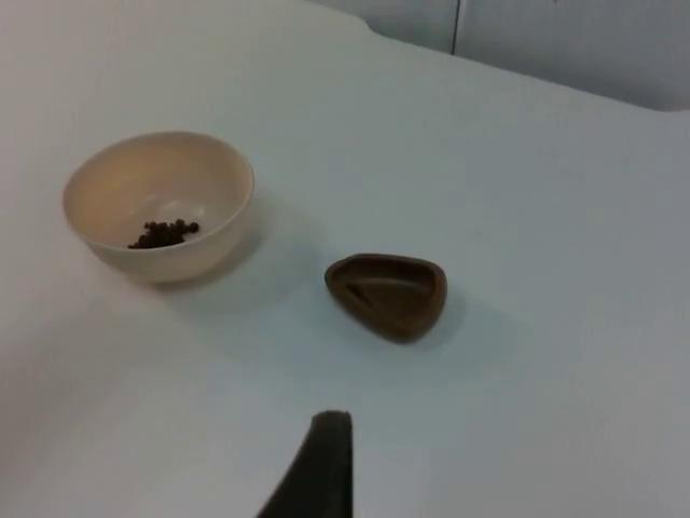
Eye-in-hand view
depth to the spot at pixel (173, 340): 0.494m
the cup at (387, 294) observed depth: 0.507m
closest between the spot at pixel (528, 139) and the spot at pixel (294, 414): The spot at pixel (294, 414)
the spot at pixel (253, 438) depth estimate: 0.435m
